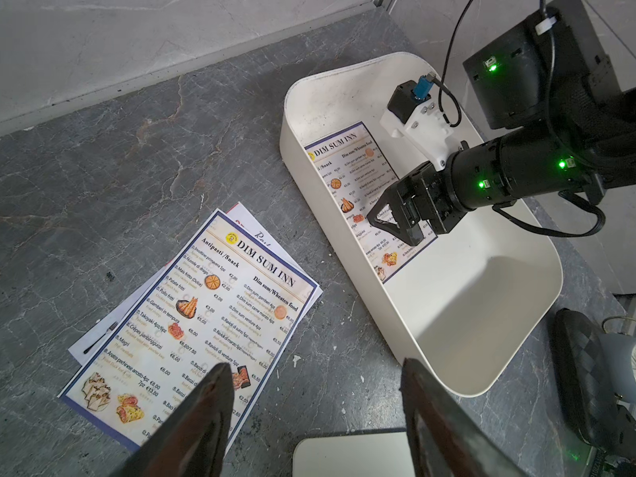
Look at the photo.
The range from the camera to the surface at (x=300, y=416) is 280 mm.
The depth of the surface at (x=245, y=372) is 273 mm.
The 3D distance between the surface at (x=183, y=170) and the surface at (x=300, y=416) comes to 281 mm.
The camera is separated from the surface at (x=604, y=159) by 179 mm.
